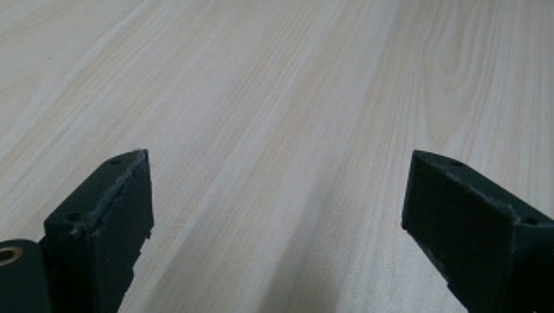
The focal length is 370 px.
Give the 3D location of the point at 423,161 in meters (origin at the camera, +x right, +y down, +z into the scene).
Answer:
(0.032, 0.001, 0.084)

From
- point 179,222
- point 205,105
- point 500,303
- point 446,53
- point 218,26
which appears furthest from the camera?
point 446,53

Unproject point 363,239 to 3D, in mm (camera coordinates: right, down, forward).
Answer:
(32, 30, 139)

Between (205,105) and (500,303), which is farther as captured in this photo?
(205,105)

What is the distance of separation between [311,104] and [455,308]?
9.6 centimetres

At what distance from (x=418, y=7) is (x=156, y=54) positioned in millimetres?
157

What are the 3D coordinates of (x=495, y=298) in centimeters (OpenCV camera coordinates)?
(3.9, 2.5, 6.9)

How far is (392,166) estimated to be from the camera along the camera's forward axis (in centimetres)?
15.8

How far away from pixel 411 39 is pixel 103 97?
0.162 m

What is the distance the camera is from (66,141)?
136 mm

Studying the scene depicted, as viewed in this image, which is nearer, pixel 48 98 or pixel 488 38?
pixel 48 98

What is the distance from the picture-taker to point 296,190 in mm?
144

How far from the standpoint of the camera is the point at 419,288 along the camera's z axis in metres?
0.133

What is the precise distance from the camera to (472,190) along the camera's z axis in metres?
0.072

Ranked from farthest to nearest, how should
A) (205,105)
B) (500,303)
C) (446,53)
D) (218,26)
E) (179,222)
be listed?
(446,53), (218,26), (205,105), (179,222), (500,303)

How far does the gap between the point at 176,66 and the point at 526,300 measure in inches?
5.85

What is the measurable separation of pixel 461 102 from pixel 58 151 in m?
0.183

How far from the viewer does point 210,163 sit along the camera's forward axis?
0.143m

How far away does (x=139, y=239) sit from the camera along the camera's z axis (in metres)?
0.084

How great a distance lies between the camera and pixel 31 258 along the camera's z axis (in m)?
0.059

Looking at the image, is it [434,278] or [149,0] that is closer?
[434,278]

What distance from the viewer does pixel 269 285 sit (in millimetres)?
123

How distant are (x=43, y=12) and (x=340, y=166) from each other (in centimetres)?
15.9
